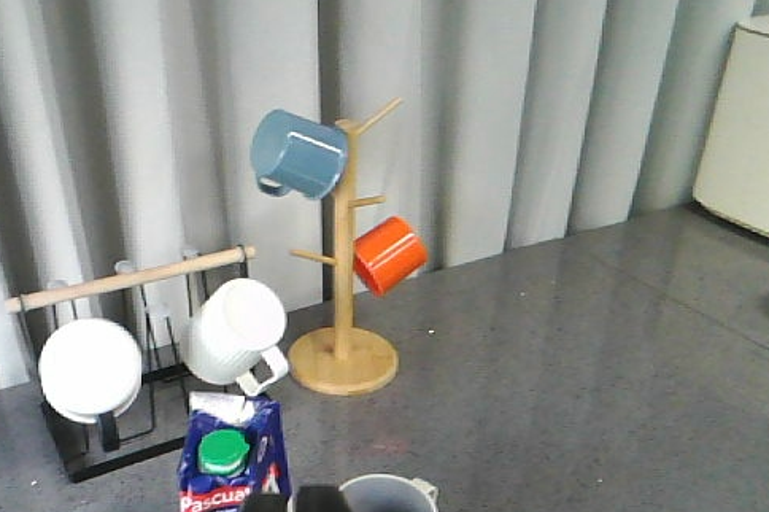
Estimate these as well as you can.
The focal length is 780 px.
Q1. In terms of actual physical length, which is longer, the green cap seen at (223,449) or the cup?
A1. the cup

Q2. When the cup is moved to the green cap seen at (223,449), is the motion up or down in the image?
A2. down

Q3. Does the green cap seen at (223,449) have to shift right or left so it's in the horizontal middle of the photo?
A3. right

